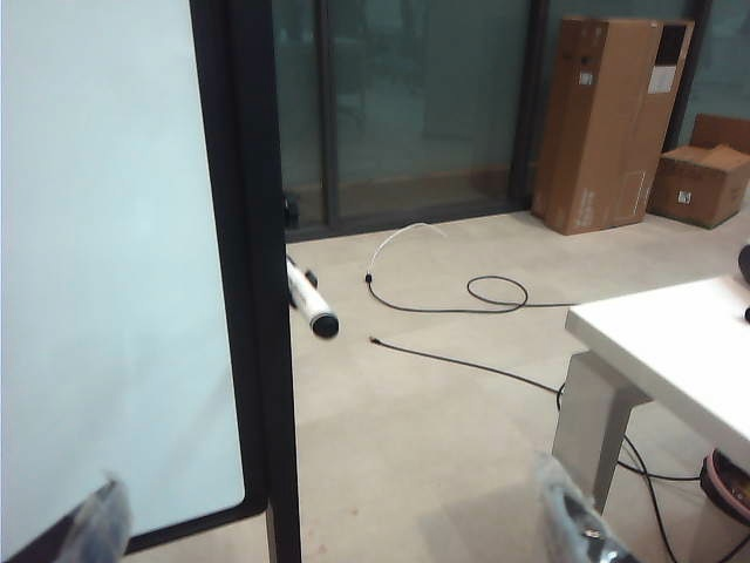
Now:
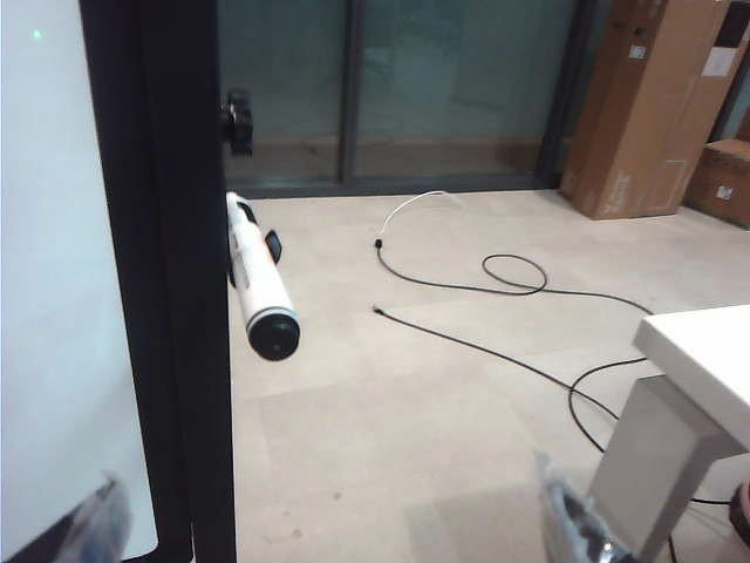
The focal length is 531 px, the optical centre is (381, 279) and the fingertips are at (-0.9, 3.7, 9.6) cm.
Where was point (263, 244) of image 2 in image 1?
[305, 279]
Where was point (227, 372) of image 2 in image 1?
[291, 367]
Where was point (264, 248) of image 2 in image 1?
[307, 280]
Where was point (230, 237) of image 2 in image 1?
[287, 276]
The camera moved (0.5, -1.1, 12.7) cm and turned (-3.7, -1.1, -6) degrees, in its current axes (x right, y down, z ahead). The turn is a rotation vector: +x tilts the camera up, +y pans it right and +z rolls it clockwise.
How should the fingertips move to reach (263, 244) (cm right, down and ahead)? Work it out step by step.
Match in image 1: (305, 279)
Lens distortion: small
With the camera's turn undone = (305, 279) rotated by (3.7, 1.1, 6) degrees = (317, 237)
Shift in x = 317 - 263 = 54 px
Pixels from centre = 317 - 381 = -64 px
Depth = (focal length · move right - pixels from centre · move ahead) / shift = (531 · 0.5 - (-64) · 12.7) / 54 = (265.5 - (-812.8)) / 54 = 1078.3 / 54 = 20.0 cm
Right of the camera = (x - centre x) · depth / focal length = (263 - 381) · 20.0 / 531 = -4.4 cm
Down from the camera = (y - centre y) · depth / focal length = (244 - 279) · 20.0 / 531 = -1.3 cm
Offset = (right, down, depth) - fingertips = (-4.4, -1.3, 20.0) - (-0.9, 3.7, 9.6) = (-3.5, -5.0, 10.4) cm
Between the fingers? no
